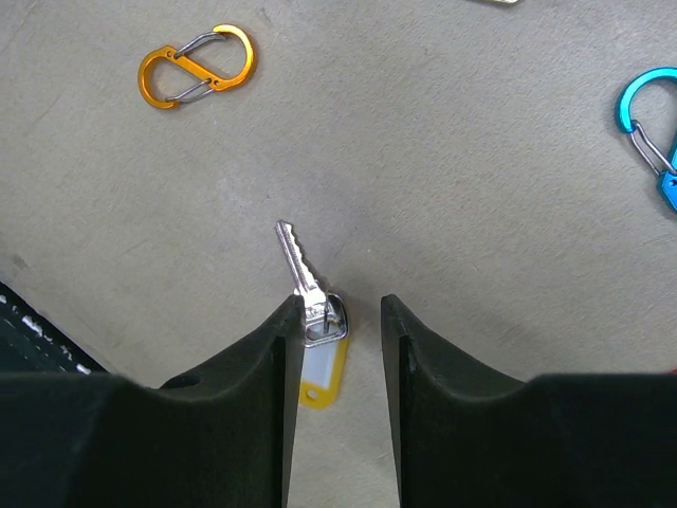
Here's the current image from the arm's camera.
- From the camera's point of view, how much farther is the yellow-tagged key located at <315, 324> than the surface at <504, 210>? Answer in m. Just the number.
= 0.025
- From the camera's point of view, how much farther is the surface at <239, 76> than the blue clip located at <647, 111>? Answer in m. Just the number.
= 0.026
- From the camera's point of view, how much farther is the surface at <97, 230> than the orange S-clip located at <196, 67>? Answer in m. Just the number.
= 0.034
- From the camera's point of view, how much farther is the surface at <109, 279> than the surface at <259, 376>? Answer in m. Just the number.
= 0.119
